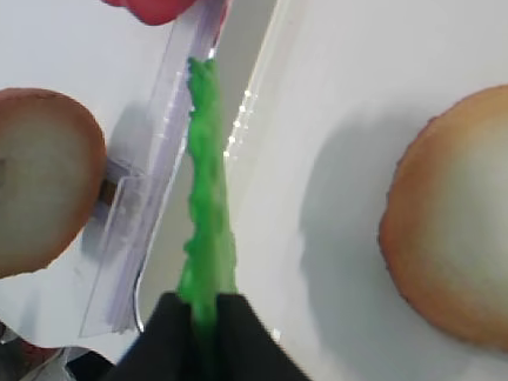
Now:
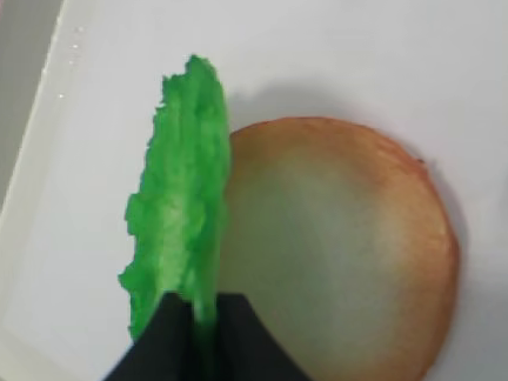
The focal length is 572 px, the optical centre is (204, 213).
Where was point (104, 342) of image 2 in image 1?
[305, 305]
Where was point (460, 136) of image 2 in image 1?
out of view
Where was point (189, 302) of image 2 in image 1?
on the gripper
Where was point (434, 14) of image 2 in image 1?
out of view
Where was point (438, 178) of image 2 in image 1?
out of view
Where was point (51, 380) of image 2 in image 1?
hidden
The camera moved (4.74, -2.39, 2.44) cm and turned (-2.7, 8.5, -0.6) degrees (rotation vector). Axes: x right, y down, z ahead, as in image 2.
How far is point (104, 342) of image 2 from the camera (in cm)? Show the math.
In image 1: (305, 305)
Lens distortion: small
With the camera's turn undone = (305, 305) rotated by (2.7, -8.5, 0.6) degrees = (218, 277)
Disparity in x = 218 − 104 = 114 px
Pixels from centre = 218 − 204 = 14 px
Depth = (focal length × move right − pixels from centre × move ahead) / disparity = (572 × 4.74 − 14 × 2.44) / 114 = (2711.28 − 34.16) / 114 = 2677.12 / 114 = 23.5 cm
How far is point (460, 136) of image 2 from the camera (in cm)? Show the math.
In image 1: out of view, so can't triangulate
Depth ≈ 17.5 cm
